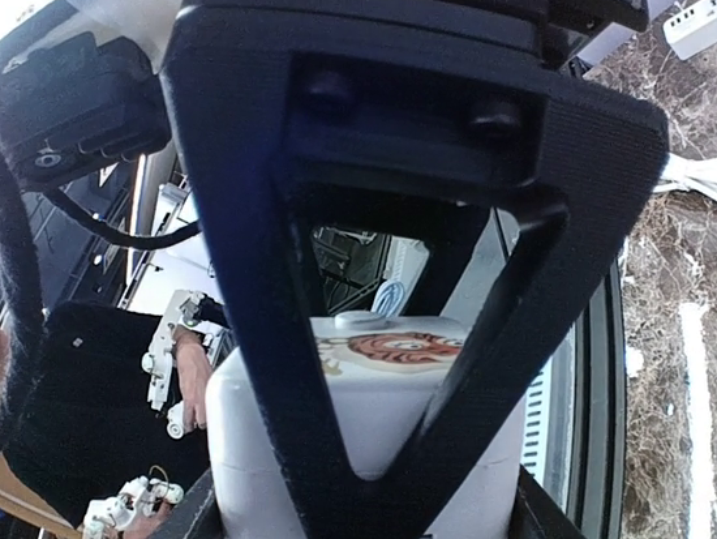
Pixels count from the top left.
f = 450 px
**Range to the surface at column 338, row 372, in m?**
0.073 m

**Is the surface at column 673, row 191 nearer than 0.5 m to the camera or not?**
Yes

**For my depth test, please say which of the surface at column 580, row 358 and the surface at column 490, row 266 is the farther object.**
The surface at column 490, row 266

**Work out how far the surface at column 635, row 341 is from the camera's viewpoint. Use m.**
0.352 m

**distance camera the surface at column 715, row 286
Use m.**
0.293 m

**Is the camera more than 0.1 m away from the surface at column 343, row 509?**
No

